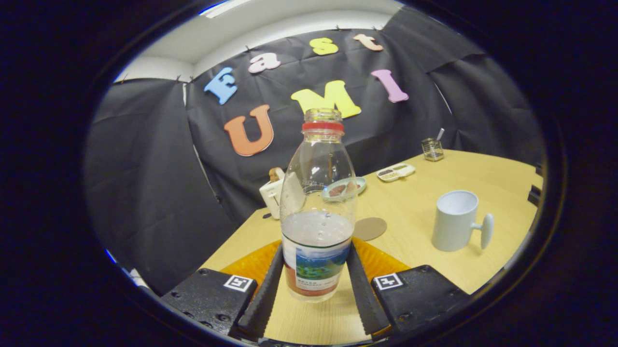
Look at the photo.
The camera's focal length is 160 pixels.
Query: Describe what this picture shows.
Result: A gripper holds a clear bottle over a light wooden table with a mug and other small items, in front of black curtains with colourful letters.
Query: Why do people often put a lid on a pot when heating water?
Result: A lid keeps the heat in, so the water boils faster.
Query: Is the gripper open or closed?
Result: Closed around a bottle
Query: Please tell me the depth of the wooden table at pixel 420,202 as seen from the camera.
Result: Approx. 37.7 cm.
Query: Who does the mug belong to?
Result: The photo can't tell me who owns the mug.
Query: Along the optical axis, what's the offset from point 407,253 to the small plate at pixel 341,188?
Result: Approx. -12.7 cm.
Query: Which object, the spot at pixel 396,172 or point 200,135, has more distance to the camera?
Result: Point 200,135.
